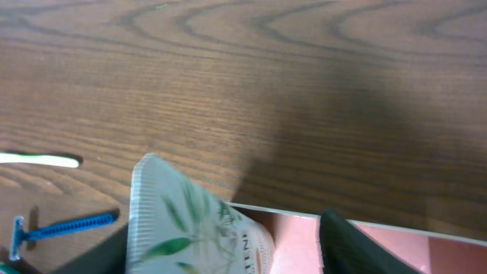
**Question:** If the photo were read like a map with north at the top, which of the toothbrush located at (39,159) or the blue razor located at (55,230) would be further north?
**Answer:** the toothbrush

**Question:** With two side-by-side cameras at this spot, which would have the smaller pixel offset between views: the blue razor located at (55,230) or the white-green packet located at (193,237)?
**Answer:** the blue razor

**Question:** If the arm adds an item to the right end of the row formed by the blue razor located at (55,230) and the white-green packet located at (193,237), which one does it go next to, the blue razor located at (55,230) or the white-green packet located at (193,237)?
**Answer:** the white-green packet

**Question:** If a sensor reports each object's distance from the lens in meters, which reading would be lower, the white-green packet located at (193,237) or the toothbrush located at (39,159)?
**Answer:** the white-green packet

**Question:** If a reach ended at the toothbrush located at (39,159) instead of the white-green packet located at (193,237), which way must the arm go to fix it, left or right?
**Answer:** right

